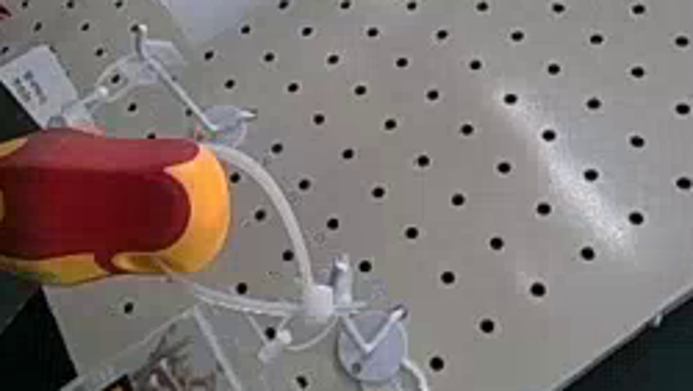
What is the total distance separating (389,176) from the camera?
0.321 m

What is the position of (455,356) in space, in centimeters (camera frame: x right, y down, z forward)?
(5.0, 7.4, 27.9)

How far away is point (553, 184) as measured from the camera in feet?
0.999

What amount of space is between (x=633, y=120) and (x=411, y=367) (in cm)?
16.6

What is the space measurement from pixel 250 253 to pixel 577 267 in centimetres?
16.1

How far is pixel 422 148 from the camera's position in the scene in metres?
0.325

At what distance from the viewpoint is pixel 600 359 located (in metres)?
0.277

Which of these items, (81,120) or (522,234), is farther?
(522,234)

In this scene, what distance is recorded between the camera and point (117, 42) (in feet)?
1.300

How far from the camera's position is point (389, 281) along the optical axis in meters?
0.298

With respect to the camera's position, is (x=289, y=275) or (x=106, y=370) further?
(x=289, y=275)

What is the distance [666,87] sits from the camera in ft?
1.035

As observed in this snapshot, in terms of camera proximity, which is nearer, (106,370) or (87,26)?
(106,370)

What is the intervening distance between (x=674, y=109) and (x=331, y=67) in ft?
0.593

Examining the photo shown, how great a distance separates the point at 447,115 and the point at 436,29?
0.192 feet

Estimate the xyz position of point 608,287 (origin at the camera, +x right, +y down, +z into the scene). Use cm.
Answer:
(11.8, 4.2, 28.1)

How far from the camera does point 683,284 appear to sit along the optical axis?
27.7cm
